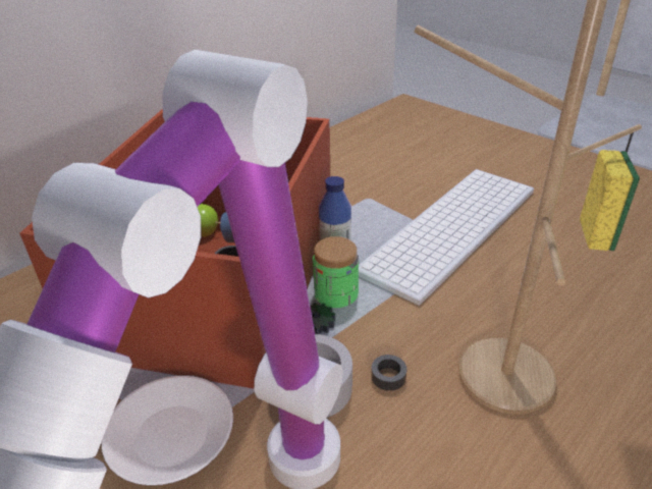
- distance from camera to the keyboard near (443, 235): 102.6 cm.
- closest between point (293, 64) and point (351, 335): Point (351, 335).
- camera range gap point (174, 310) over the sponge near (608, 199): 13.2 cm.
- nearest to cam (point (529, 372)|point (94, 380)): Point (94, 380).
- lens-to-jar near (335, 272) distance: 85.4 cm.
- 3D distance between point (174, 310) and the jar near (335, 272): 24.9 cm.
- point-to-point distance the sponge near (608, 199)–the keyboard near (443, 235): 44.7 cm.
